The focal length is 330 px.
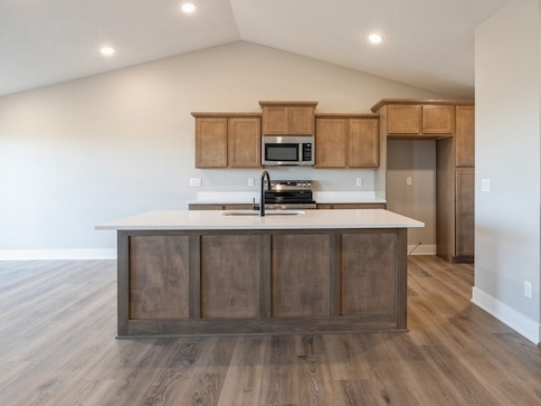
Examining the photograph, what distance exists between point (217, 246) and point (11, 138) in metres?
4.47

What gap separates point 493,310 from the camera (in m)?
2.77

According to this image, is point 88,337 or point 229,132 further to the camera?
point 229,132

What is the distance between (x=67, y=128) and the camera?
17.0 ft

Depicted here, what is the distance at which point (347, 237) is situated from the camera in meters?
2.51

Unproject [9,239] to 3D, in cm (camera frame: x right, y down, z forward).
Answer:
(-378, 53, 529)

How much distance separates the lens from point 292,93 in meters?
5.00

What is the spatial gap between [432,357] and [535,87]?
6.61 feet

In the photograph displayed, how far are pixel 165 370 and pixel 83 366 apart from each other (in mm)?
542

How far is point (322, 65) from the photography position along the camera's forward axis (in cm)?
497

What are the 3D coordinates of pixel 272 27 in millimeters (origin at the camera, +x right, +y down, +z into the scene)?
(32, -2273, 4250)

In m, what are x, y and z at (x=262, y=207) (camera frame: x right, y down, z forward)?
(-0.06, 0.03, 2.76)

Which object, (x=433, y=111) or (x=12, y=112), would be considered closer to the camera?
(x=433, y=111)

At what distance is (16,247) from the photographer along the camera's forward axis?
5.29 meters

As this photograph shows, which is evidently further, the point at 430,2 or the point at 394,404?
the point at 430,2

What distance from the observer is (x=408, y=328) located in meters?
2.58

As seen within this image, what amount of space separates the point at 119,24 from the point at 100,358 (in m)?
3.43

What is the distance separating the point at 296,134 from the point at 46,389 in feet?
12.0

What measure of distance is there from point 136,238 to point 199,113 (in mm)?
2620

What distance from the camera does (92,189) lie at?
5195 mm

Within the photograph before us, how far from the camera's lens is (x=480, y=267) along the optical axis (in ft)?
9.83

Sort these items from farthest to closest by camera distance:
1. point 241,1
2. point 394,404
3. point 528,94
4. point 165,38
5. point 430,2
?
point 165,38, point 241,1, point 430,2, point 528,94, point 394,404

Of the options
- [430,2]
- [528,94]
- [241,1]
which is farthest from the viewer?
[241,1]
